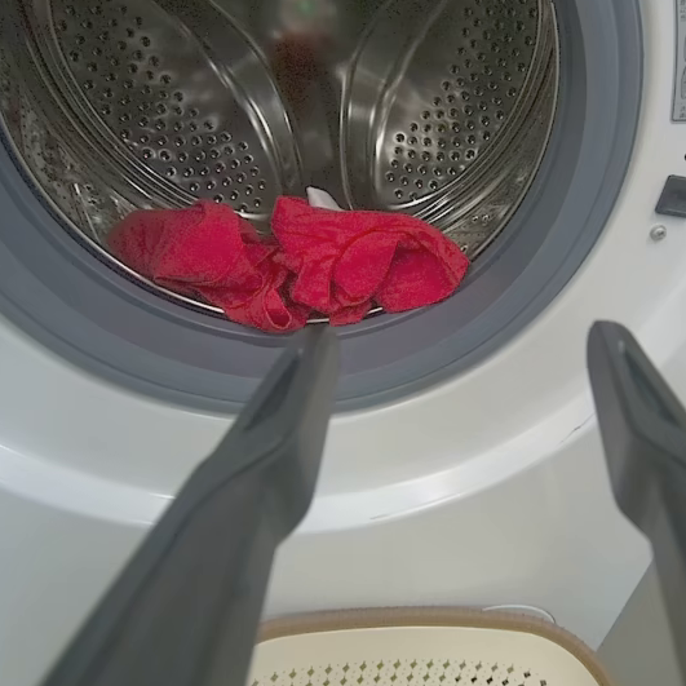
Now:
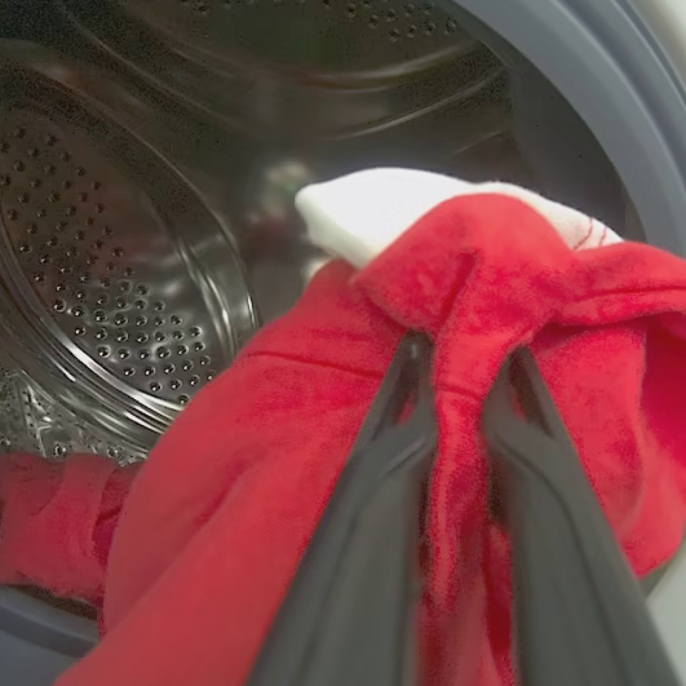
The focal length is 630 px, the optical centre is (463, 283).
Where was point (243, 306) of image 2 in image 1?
[279, 118]
